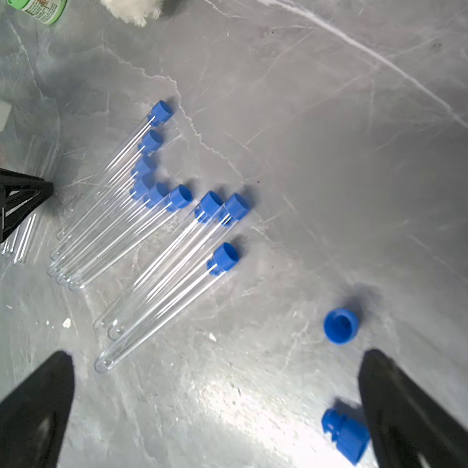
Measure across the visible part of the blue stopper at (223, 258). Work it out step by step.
True span ≈ 2.4 cm
Edges: (209, 273), (235, 247)
Apparent span = √((235 − 209)² + (273 − 247)²) = 37 px
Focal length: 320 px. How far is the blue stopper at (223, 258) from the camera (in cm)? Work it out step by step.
Depth = focal length × true span / apparent span = 320 × 2.4 / 37 = 20.8 cm
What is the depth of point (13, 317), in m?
0.38
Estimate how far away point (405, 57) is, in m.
0.18
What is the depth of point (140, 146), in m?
0.29
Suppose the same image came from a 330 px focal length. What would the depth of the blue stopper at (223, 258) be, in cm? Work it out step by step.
Depth = focal length × true span / apparent span = 330 × 2.4 / 37 = 21.4 cm
